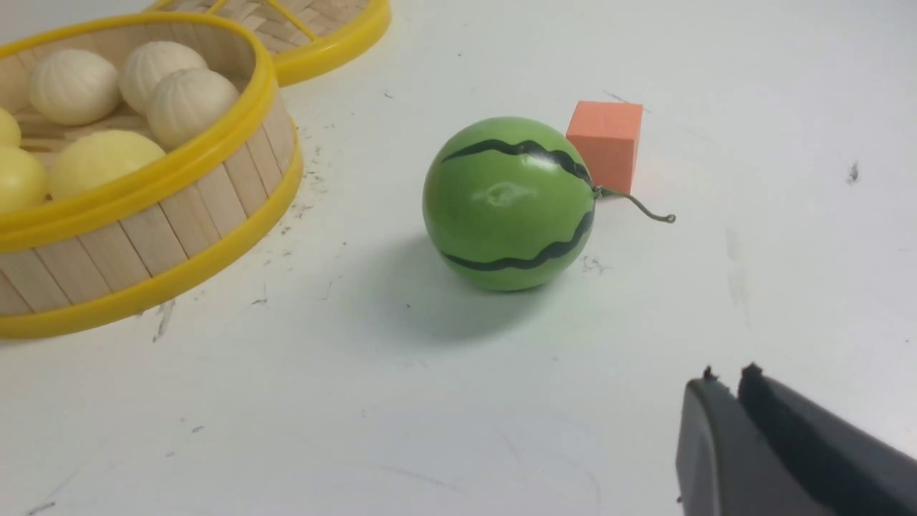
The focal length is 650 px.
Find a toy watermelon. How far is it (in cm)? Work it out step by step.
Pixel: (509, 204)
Endpoints: (498, 117), (570, 264)
Size in pixels = √((570 − 498)² + (264 − 117)²) = 164 px
Real size ≈ 6.8 cm
Distance from the camera = focal length × real size ÷ size in pixels = 650 × 6.8 ÷ 164 = 27.0 cm
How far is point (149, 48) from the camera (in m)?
0.385
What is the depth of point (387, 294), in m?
0.307
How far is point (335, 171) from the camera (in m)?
0.384
